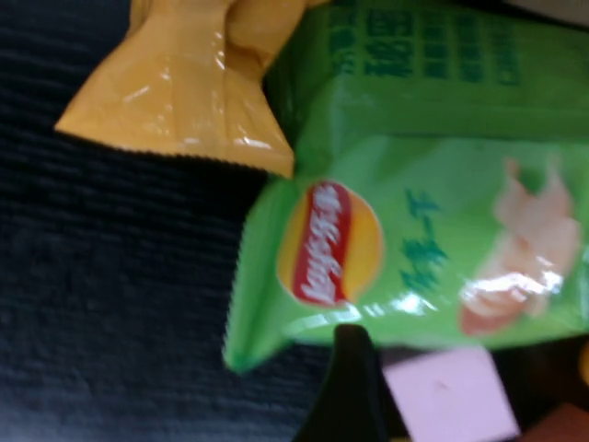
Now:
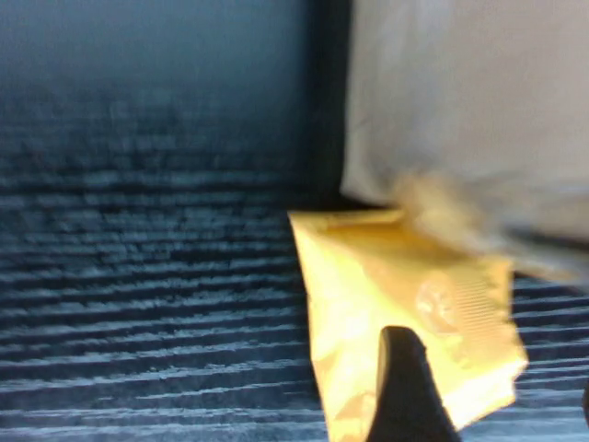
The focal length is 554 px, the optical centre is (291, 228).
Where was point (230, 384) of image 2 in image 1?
on the gripper
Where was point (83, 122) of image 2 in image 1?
out of view
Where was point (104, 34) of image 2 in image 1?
out of view
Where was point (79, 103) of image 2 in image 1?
out of view
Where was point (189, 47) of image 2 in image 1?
out of view
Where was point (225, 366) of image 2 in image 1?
on the gripper
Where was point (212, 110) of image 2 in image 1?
out of view
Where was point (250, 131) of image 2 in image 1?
out of view
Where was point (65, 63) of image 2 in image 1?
out of view
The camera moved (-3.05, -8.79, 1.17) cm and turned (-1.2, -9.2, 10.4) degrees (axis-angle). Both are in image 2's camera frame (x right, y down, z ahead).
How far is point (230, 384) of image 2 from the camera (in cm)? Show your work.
Same point in image 1: it moves with the camera, so can't triangulate
Depth ≈ 8.6 cm
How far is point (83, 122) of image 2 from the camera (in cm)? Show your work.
Same point in image 1: out of view, so can't triangulate
Depth ≈ 17.0 cm
